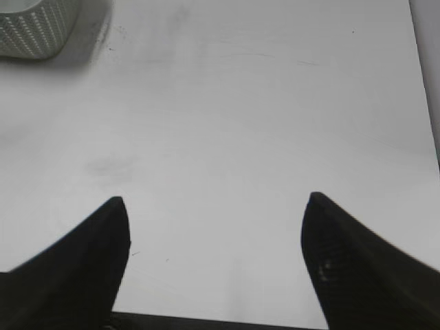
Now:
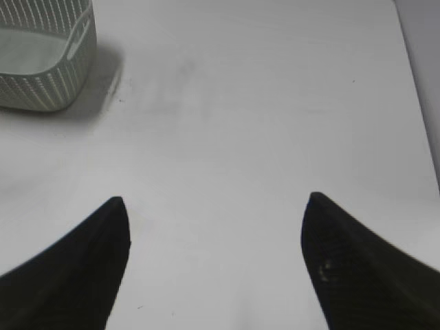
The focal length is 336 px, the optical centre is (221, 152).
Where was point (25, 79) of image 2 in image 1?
[8, 18]
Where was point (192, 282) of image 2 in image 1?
[187, 228]
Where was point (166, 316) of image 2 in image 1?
[161, 260]
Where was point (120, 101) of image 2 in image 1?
[110, 49]
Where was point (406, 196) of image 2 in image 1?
[402, 146]
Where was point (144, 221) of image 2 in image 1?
[138, 170]
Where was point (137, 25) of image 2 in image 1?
out of view
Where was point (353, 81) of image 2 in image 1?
[353, 31]
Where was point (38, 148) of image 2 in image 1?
[27, 97]
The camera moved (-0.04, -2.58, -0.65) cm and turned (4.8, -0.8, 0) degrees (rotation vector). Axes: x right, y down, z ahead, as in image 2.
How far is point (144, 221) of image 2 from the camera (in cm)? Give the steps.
Same point in image 1: (138, 170)
Lens distortion: small
With the camera's turn undone = (138, 170) rotated by (-4.8, 0.8, 0) degrees = (142, 198)
Shift in y = 198 − 221 = -23 px
Pixels from centre = 198 − 152 = 46 px
Depth = (focal length × move down − pixels from centre × move ahead) / shift = (336 × (-2.58) − 46 × (-0.65)) / (-23) = (-866.88 − (-29.9)) / (-23) = -836.98 / (-23) = 36.4 cm
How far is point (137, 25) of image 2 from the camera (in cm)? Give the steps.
Same point in image 1: out of view, so can't triangulate
Depth ≈ 50.7 cm
